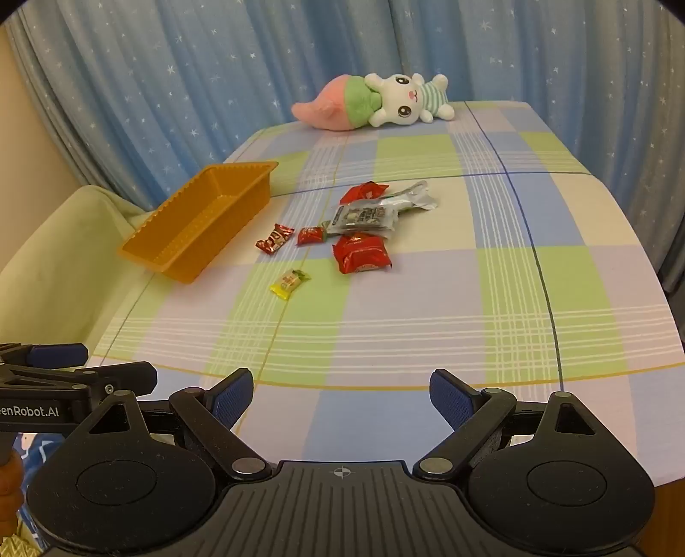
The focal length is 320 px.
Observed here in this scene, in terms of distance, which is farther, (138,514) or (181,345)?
(181,345)

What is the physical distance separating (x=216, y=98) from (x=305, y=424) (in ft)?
3.460

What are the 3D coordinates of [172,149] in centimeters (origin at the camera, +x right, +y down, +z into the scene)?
(-69.7, -60.7, 108.6)

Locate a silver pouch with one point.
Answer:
(372, 212)

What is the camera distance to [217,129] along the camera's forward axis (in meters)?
0.971

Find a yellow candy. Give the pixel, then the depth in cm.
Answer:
(290, 282), 38.3 cm

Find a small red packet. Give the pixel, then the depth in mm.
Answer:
(311, 235), 428 mm

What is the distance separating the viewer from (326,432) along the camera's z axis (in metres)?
0.264

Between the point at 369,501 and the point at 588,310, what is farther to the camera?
the point at 588,310

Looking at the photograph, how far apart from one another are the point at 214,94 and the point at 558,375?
115.1 centimetres

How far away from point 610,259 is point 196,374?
0.517 meters

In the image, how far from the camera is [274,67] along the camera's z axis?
0.765 m

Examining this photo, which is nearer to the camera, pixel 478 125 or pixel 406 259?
pixel 406 259

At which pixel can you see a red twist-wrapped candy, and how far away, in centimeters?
(274,238), 44.5 centimeters

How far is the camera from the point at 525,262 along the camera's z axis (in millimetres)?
322

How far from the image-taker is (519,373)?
0.247 metres

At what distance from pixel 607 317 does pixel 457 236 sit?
0.684ft

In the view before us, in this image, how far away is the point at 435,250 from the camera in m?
0.370

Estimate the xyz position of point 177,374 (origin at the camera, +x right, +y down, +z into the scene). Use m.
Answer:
(-0.200, 0.095, 0.347)

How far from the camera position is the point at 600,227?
1.042 ft

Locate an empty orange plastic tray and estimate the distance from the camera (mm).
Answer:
[170,240], 558 mm

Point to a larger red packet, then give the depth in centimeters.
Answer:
(361,254), 35.9 centimeters

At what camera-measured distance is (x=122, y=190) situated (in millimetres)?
1186
